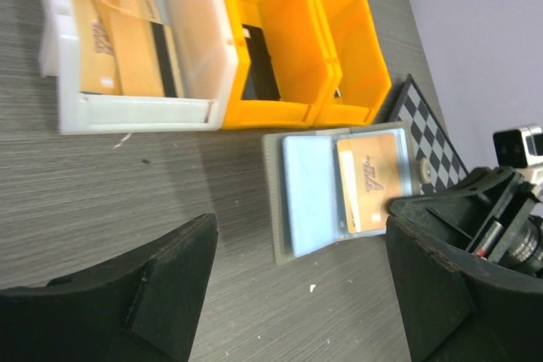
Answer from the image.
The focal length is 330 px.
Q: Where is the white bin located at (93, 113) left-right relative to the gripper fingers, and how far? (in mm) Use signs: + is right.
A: -142
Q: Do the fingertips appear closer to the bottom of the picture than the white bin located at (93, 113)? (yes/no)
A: yes
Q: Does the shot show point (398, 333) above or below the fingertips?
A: below
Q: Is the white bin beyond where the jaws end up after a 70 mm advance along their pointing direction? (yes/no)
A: yes
